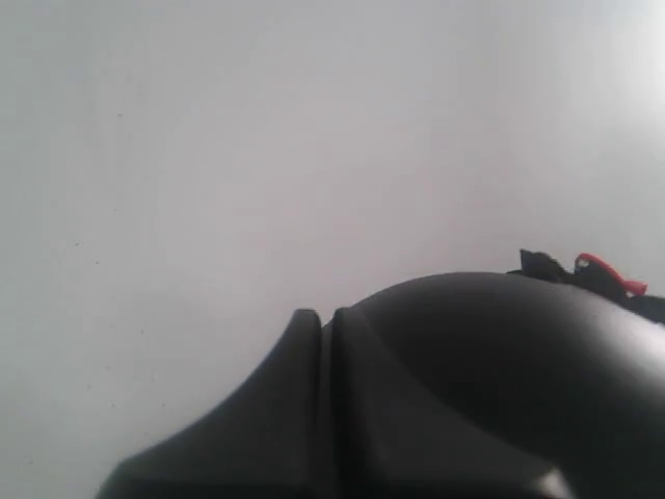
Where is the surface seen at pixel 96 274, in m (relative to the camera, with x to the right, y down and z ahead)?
(-0.227, 0.046, 0.501)

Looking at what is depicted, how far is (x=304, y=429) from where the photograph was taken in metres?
0.067

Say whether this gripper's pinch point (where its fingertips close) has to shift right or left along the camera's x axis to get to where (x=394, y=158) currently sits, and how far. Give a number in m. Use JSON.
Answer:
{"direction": "right", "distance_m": 0.076}

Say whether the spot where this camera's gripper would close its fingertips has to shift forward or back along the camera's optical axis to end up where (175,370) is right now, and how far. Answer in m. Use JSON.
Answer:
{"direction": "forward", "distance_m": 0.392}

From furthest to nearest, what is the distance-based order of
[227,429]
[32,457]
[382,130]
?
[382,130] > [32,457] > [227,429]

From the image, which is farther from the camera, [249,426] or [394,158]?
[394,158]

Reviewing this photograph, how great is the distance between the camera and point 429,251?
62.3 cm

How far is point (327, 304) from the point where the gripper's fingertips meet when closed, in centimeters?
45.4

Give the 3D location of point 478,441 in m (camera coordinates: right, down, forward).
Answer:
(0.018, 0.026, 0.063)

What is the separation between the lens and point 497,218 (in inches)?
26.11

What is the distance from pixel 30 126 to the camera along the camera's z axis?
1.602 ft

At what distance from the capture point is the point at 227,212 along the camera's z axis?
0.539m

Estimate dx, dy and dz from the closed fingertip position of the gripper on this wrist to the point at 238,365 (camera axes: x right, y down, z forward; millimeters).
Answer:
(-96, 111, 413)

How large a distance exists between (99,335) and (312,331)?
46.0 cm

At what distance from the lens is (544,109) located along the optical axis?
2.310 feet

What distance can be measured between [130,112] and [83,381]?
264mm

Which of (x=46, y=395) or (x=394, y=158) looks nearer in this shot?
(x=46, y=395)

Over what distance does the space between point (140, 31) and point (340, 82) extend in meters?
0.218

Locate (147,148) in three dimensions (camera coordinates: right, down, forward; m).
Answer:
(-0.185, -0.080, 0.520)

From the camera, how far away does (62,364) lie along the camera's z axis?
1.598 ft

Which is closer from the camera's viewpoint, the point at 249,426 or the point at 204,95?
the point at 249,426

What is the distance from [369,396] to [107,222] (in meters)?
0.484

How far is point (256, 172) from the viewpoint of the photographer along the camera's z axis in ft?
1.820

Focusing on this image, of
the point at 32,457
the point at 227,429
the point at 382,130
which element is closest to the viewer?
the point at 227,429

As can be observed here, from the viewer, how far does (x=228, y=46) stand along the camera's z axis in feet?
1.817

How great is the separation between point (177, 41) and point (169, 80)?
1.68 inches

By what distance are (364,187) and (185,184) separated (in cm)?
20.3
